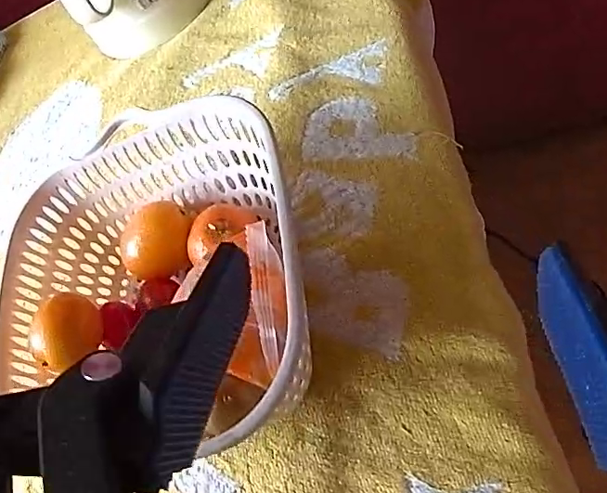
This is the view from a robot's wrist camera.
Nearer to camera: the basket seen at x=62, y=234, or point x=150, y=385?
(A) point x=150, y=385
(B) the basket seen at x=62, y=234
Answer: A
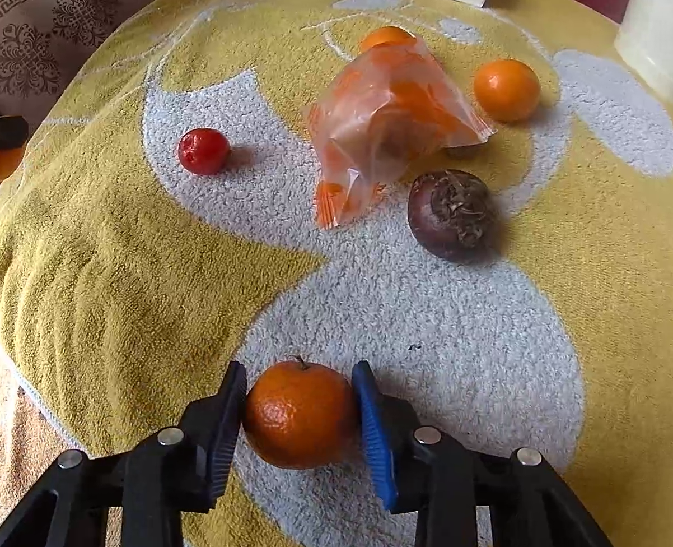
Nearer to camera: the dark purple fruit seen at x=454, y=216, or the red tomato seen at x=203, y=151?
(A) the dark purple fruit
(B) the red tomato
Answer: A
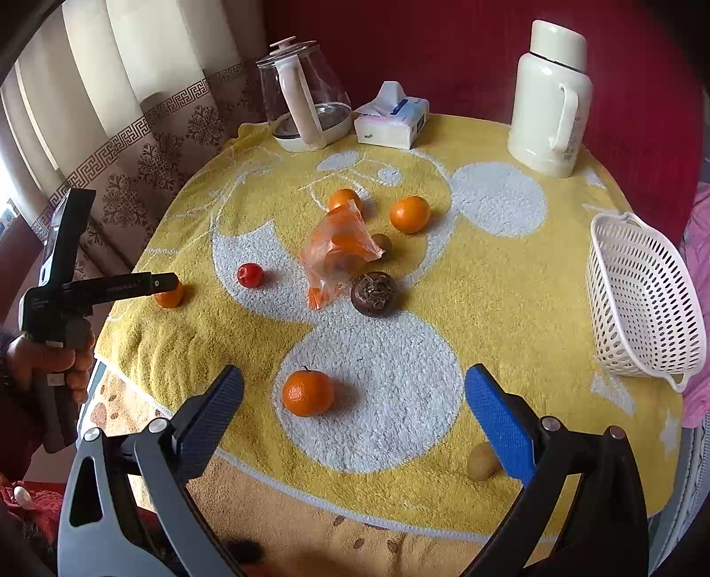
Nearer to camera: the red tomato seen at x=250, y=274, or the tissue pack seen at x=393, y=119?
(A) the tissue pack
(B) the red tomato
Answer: B
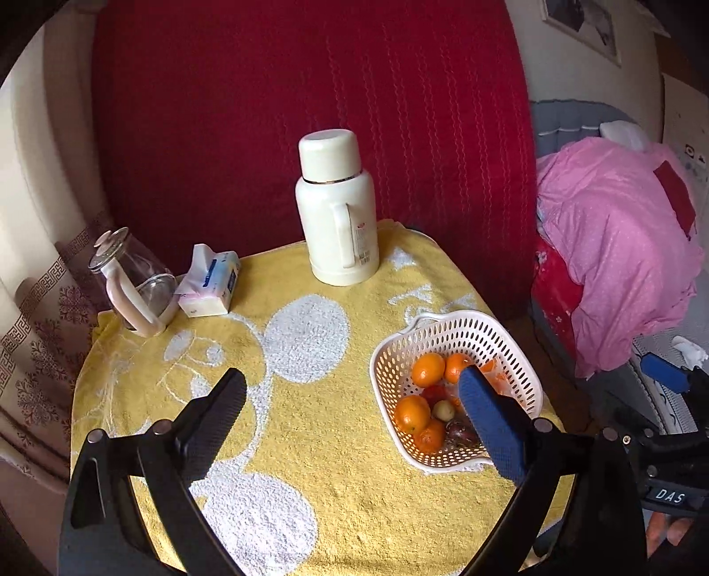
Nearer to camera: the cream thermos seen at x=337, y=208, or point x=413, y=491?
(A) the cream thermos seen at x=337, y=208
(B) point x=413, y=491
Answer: B
